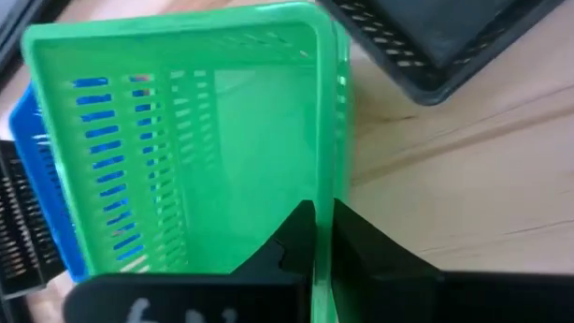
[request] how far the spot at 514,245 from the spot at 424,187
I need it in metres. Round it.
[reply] 0.05
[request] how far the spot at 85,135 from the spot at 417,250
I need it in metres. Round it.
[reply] 0.18
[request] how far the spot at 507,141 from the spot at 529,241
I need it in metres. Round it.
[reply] 0.05
